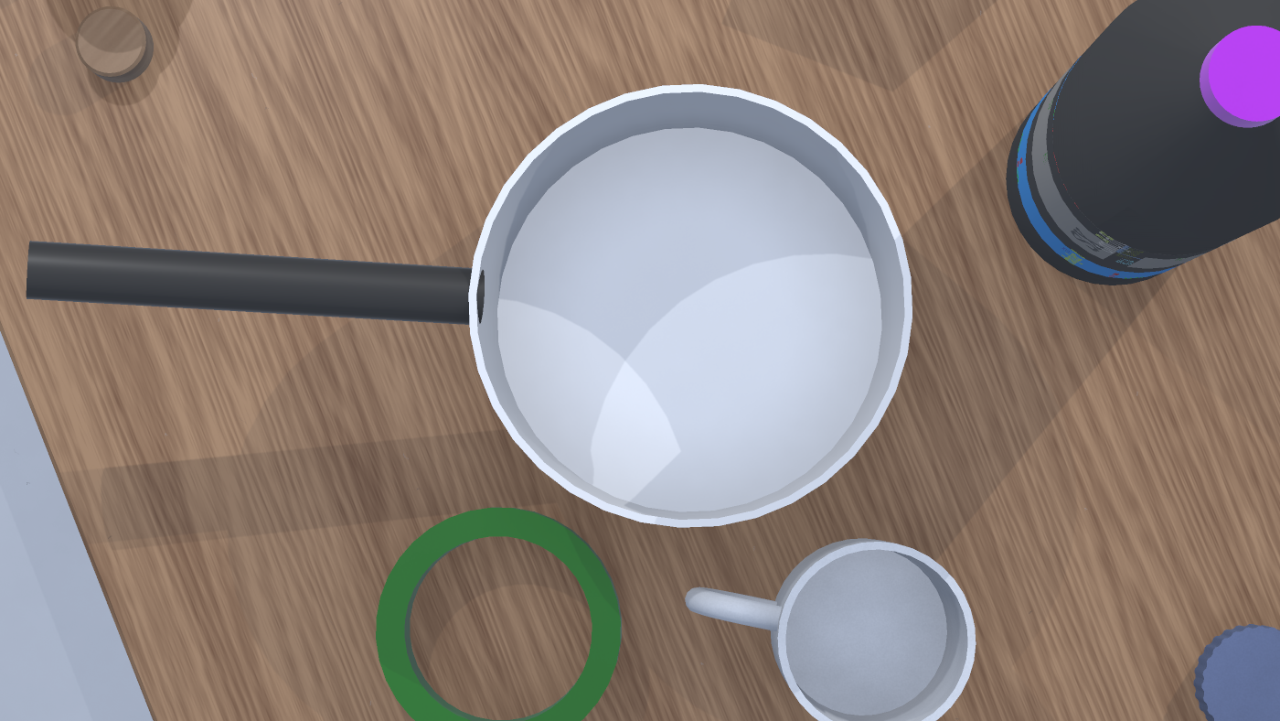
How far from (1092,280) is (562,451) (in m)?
0.23

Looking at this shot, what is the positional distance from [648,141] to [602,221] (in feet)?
0.13

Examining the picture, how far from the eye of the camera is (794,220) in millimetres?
1240

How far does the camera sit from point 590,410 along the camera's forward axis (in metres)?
1.24

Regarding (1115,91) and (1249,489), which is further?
(1249,489)

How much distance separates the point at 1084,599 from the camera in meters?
1.24

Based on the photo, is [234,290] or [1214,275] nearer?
[234,290]

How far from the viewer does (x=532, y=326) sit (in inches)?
48.79

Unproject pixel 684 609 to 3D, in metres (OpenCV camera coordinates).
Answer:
(0.018, 0.103, 1.237)

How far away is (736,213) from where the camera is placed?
1240 mm

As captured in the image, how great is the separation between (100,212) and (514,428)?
22.1 cm

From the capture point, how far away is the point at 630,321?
1.24 metres

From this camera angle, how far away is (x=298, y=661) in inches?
48.75

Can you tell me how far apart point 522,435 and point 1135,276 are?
0.25 meters

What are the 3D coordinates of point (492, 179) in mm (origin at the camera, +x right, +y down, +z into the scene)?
(-61, -75, 1246)

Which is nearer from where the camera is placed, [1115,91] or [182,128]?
[1115,91]

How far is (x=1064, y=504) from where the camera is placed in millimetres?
1237

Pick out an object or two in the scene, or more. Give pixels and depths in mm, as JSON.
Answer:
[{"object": "bottle", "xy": [1154, 142], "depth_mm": 982}, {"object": "cylinder", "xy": [114, 44], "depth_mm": 1230}]
